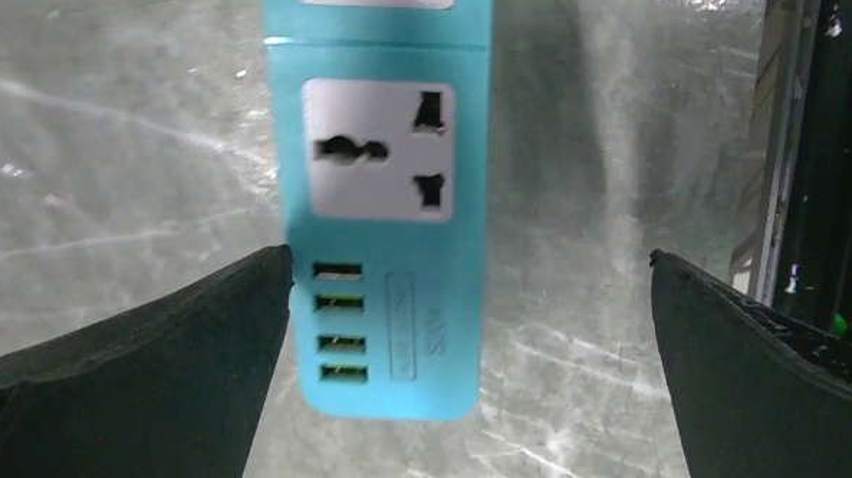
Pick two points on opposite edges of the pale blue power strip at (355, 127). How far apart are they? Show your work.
Real size ≈ 4.8 cm
Edge pixels: (276, 127), (486, 127)
Size in pixels = 486 - 276 = 210 px
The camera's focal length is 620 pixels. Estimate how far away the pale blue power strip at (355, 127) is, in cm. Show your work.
Depth = focal length * real size / size in pixels = 620 * 4.8 / 210 = 14.2 cm
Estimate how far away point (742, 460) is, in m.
0.091
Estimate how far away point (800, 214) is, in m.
0.179
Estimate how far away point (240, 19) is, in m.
0.162
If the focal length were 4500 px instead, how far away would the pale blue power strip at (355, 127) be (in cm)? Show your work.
Depth = focal length * real size / size in pixels = 4500 * 4.8 / 210 = 102.9 cm
